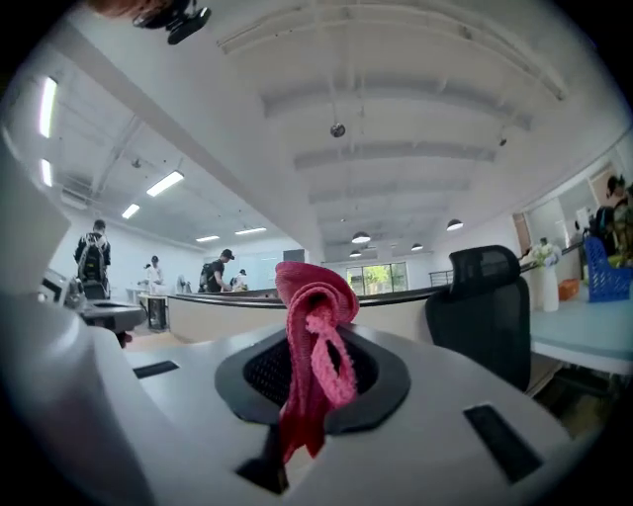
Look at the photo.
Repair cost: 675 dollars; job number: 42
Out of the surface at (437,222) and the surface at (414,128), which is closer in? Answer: The surface at (414,128).
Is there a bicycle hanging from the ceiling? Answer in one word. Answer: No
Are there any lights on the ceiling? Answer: Yes, there are several lights on the ceiling.
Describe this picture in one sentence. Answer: A wide, curved view of a bright white office-like room shows a pink cloth in the foreground, a black chair to the right, and several people in the background.
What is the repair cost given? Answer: The repair cost is 675 dollars.
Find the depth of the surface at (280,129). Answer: Roughly 218 centimetres.
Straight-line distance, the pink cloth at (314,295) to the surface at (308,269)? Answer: Roughly 2 centimetres.
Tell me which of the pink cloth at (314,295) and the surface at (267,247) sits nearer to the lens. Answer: The pink cloth at (314,295).
